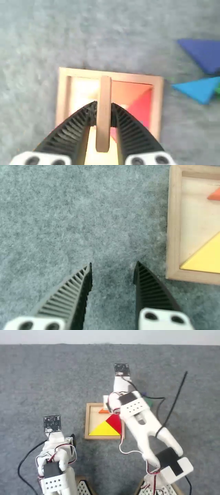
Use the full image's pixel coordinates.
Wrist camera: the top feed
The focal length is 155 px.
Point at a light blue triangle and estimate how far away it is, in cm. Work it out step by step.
Location: (199, 88)
Edges: (195, 80), (200, 102)
Apparent span = sqrt((200 - 195)^2 + (102 - 80)^2) = 23 px
True span ≈ 2.3 cm
Distance from the camera = focal length * true span / apparent span = 155 * 2.3 / 23 = 15.5 cm
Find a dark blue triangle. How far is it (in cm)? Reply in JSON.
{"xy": [203, 51], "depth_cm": 15.8}
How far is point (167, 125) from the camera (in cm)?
17.4
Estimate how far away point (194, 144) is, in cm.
16.8
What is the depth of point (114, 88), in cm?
17.7
